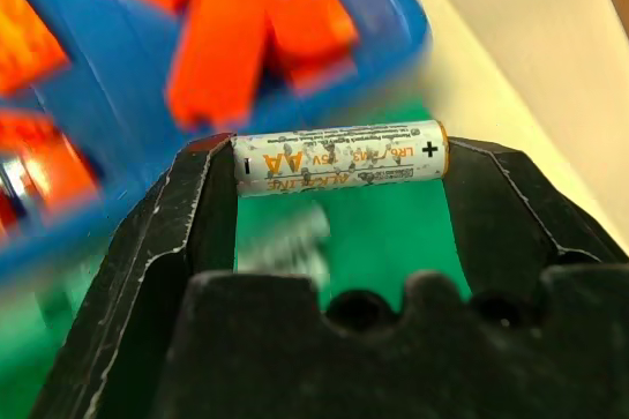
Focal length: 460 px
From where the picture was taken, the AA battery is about 10 centimeters away.
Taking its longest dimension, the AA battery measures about 5 centimeters.
